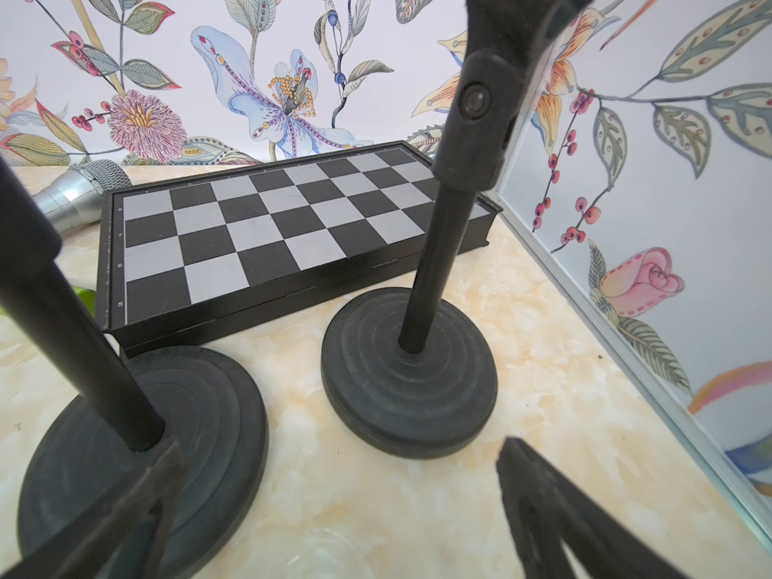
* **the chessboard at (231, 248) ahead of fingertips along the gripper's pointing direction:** 16.6 centimeters
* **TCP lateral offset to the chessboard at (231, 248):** left 8.5 centimeters
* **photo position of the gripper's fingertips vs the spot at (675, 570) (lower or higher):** higher
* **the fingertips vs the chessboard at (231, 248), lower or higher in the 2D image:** lower
